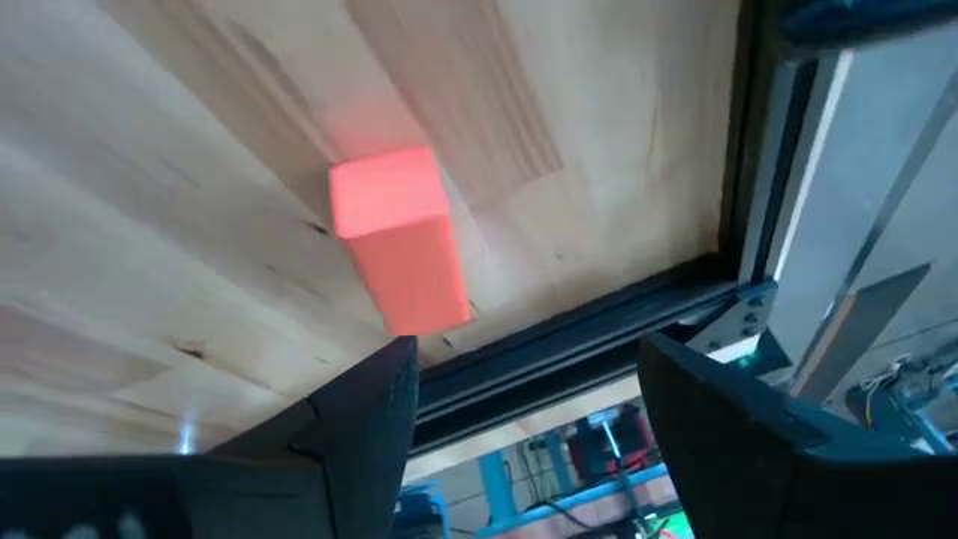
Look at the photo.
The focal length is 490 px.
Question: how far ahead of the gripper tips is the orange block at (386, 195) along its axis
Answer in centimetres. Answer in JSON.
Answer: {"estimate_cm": 4.0}

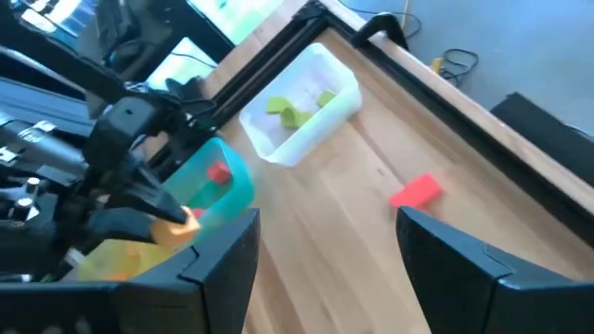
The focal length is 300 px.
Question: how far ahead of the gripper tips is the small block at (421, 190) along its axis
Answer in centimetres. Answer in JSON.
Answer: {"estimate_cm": 25.0}

